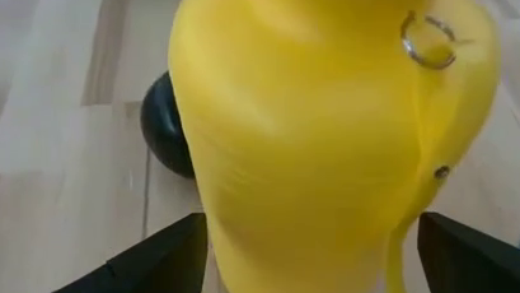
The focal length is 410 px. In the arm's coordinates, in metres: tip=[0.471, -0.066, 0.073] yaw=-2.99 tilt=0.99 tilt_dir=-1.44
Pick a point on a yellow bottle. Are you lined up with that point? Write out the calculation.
Yellow bottle: at (335, 47)
Where the gripper would land, going straight down: (316, 227)
Error right in the image ~ -0.001 m
Error up in the image ~ 0.014 m
Image right, in the arm's axes = (cos(yaw), sin(yaw)) = (cos(-2.99), sin(-2.99)) = (-0.989, -0.151)
Image up, in the arm's axes = (-sin(yaw), cos(yaw)) = (0.151, -0.989)
Move = error right * image right + error up * image up = -0.001 * (-0.989, -0.151) + 0.014 * (0.151, -0.989) = (0.003, -0.014) m
New position = tip + move = (0.471, -0.066) + (0.003, -0.014) = (0.474, -0.080) m
Length of the move = sqrt(0.003**2 + (-0.014)**2) = 0.014 m
Lined up (within 0.02 m)? 0.014 < 0.02, so yes
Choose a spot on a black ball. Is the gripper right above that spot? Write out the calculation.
Black ball: at (163, 131)
Where the gripper would land, going straight down: (316, 227)
Error right in the image ~ -0.061 m
Error up in the image ~ 0.070 m
Image right, in the arm's axes = (cos(yaw), sin(yaw)) = (cos(-2.99), sin(-2.99)) = (-0.989, -0.151)
Image up, in the arm's axes = (-sin(yaw), cos(yaw)) = (0.151, -0.989)
Move = error right * image right + error up * image up = -0.061 * (-0.989, -0.151) + 0.070 * (0.151, -0.989) = (0.071, -0.060) m
New position = tip + move = (0.471, -0.066) + (0.071, -0.060) = (0.542, -0.126) m
Length of the move = sqrt(0.071**2 + (-0.060)**2) = 0.093 m
Lined up (within 0.02 m)? 0.093 >= 0.02, so no
